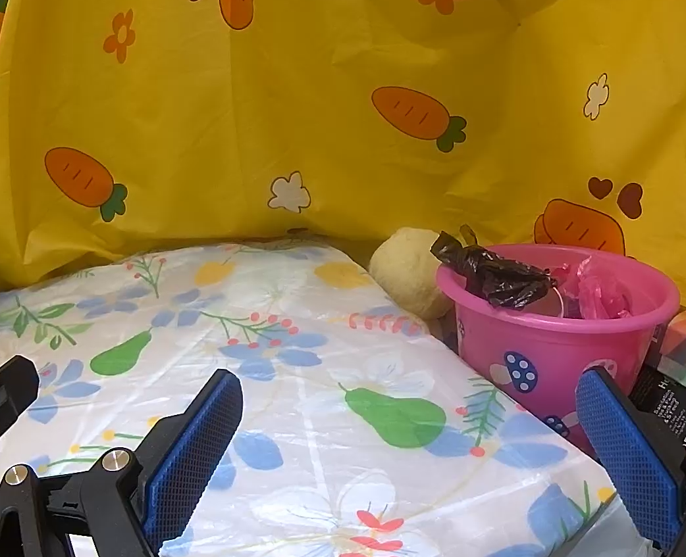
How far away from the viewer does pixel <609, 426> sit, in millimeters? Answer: 80 millimeters
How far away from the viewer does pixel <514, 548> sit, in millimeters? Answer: 177 millimeters
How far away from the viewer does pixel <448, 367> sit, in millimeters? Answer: 351 millimeters
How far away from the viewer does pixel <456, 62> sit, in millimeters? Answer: 585 millimeters
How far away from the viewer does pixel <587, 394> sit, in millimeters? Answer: 93 millimeters
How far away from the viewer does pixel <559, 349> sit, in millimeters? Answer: 270 millimeters
